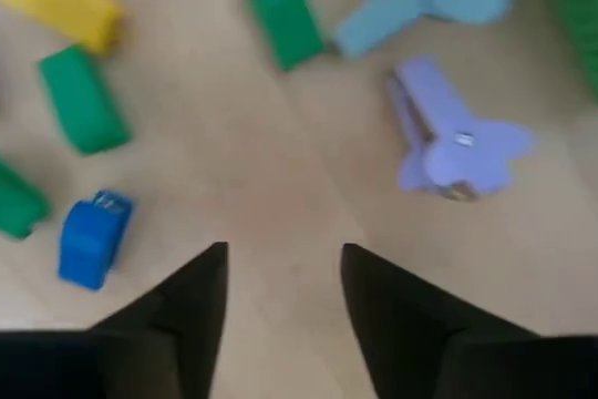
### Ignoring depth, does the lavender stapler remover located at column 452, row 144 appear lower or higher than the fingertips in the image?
higher

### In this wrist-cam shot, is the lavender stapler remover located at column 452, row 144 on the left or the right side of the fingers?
right

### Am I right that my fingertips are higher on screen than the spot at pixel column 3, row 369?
yes

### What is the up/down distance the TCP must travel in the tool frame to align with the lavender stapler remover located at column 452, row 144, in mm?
32 up

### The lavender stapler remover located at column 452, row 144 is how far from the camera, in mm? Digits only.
117

